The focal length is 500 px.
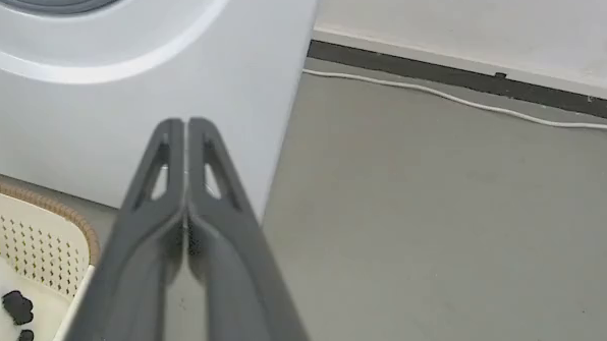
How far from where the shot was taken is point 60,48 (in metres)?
0.502

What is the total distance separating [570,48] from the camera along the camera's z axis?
1018 millimetres

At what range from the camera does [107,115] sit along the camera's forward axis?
1.784 ft

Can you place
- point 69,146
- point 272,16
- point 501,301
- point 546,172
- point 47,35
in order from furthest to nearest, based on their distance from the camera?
point 546,172 > point 501,301 > point 69,146 > point 47,35 > point 272,16

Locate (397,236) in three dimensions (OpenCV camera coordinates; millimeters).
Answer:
(131, 93, 800)

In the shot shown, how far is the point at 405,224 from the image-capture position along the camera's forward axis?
0.817 m

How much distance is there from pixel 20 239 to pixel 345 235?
1.477ft

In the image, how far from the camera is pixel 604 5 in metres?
0.958

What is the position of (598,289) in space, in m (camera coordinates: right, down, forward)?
(0.391, 0.157, 0.809)

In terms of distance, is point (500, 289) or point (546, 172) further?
point (546, 172)

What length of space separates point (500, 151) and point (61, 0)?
2.609ft

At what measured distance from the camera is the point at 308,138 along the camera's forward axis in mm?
911

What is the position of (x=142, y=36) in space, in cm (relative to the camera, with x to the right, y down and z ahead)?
(-16.2, -13.8, 48.2)

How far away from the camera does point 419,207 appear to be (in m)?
0.851

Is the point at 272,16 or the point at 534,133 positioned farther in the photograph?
the point at 534,133

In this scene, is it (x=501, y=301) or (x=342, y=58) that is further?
(x=342, y=58)

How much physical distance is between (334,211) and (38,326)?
17.76 inches

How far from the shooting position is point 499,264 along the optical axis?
2.639 feet

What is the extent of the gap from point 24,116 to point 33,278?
20.1cm

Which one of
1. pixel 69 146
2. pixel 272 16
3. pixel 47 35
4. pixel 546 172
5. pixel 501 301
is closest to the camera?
pixel 272 16

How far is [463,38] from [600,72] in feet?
0.826

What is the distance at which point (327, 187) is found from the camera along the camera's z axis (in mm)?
838

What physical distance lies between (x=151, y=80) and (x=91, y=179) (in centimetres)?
20.6
